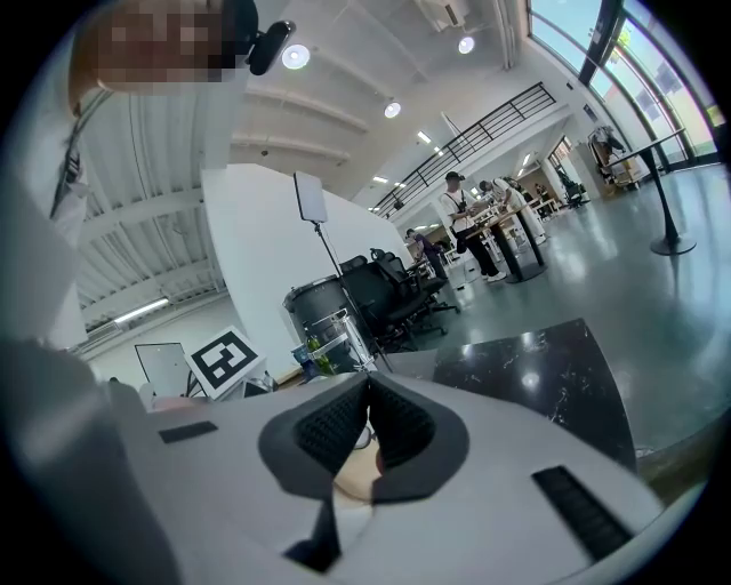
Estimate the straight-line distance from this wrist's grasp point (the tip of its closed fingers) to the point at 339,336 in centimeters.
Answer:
37.7

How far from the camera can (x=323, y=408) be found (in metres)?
0.071

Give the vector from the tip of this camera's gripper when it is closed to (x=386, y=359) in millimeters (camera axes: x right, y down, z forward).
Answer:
(61, 145, 346)

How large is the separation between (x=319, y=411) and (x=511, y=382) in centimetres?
24.2

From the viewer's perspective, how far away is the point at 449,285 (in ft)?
10.521

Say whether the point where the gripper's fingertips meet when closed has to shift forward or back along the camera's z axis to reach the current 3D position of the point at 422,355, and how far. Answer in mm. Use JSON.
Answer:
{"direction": "forward", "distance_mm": 260}

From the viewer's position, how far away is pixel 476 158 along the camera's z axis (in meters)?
3.514

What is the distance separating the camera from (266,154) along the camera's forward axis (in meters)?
3.840

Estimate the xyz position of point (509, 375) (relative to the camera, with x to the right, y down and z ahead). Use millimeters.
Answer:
(195, 120, 179)

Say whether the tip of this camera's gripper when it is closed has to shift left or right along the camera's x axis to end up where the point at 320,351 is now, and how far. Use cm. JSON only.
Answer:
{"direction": "left", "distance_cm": 11.2}

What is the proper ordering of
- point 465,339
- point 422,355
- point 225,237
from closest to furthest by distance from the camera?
point 422,355 → point 225,237 → point 465,339

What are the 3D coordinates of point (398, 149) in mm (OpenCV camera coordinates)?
(1077, -4847, 5020)

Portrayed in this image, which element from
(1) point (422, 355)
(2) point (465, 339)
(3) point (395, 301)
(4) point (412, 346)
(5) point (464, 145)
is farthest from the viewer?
(5) point (464, 145)

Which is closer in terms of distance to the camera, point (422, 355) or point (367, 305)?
point (422, 355)

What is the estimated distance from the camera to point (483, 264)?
6.982 ft

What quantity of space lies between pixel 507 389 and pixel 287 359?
128.0cm

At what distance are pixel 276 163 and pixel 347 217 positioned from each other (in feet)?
12.518

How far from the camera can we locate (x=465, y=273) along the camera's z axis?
335.9 cm

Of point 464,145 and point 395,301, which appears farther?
point 464,145

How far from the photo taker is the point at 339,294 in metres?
1.675

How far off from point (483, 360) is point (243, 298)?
1320 millimetres

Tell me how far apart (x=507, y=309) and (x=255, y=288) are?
209.8cm

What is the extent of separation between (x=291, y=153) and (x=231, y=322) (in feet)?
17.115

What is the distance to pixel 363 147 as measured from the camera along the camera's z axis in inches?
216.02

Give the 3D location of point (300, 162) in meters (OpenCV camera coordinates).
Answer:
(-2.260, -4.258, 4.903)

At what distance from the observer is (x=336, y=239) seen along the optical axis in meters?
2.607

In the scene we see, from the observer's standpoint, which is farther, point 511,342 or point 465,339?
point 465,339
